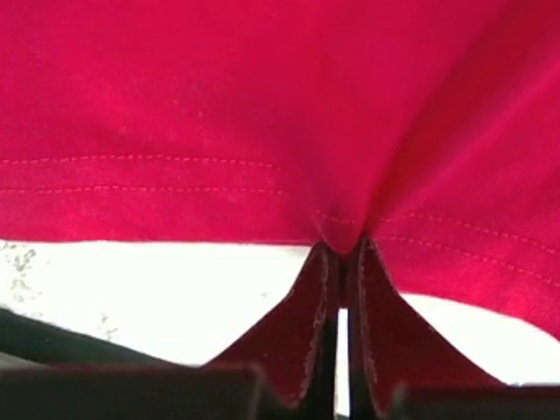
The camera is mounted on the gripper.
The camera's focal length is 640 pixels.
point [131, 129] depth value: 14 centimeters
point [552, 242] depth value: 14 centimeters
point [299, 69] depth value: 13 centimeters
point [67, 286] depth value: 17 centimeters
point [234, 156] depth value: 14 centimeters
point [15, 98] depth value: 14 centimeters
